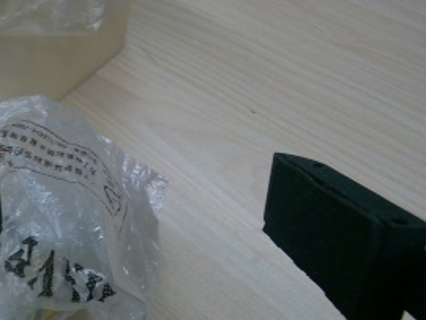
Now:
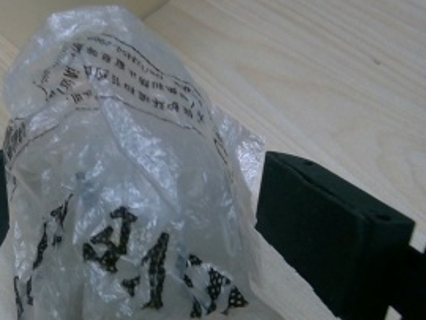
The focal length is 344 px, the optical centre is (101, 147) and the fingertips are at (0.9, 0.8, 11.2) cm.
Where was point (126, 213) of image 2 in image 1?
[31, 240]
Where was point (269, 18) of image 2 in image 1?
[173, 81]
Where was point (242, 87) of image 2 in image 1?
[152, 138]
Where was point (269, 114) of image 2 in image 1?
[172, 158]
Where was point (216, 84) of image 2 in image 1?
[133, 137]
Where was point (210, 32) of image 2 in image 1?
[128, 95]
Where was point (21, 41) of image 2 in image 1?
out of view
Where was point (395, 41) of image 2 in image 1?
[266, 95]
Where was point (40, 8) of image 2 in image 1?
out of view
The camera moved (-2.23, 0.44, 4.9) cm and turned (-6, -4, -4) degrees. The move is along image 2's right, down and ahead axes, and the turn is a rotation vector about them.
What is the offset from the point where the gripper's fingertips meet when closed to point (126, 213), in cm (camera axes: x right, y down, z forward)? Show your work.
Same point in image 1: (31, 240)
Lens distortion: small
Corrected for the turn = (31, 240) rotated by (6, 4, 4) degrees = (52, 197)
Shift in x = 52 - 126 = -74 px
Pixels from centre = 52 - 101 = -49 px
Depth = (focal length * move right - pixels from centre * move ahead) / shift = (344 * (-2.23) - (-49) * 4.9) / (-74) = (-767.12 - (-240.1)) / (-74) = -527.02 / (-74) = 7.1 cm
Right of the camera = (x - centre x) * depth / focal length = (126 - 101) * 7.1 / 344 = 0.5 cm
Down from the camera = (y - centre y) * depth / focal length = (213 - 147) * 7.1 / 344 = 1.4 cm
From the fingertips = (right, down, depth) - fingertips = (0.5, 1.4, 7.1) - (0.9, 0.8, 11.2) = (-0.4, 0.6, -4.1) cm
Would the fingertips close on that exact spot? maybe
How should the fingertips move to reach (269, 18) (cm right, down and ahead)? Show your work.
Same point in image 1: (173, 81)
Lens distortion: small
Corrected for the turn = (173, 81) rotated by (6, 4, 4) degrees = (207, 48)
Shift in x = 207 - 269 = -62 px
Pixels from centre = 207 - 101 = 106 px
Depth = (focal length * move right - pixels from centre * move ahead) / shift = (344 * (-2.23) - 106 * 4.9) / (-62) = (-767.12 - 519.4) / (-62) = -1286.52 / (-62) = 20.8 cm
Right of the camera: about 10.3 cm
Down from the camera: about -7.9 cm
From the fingertips = (right, down, depth) - fingertips = (10.3, -7.9, 20.8) - (0.9, 0.8, 11.2) = (9.4, -8.7, 9.6) cm
Would the fingertips close on that exact spot? no
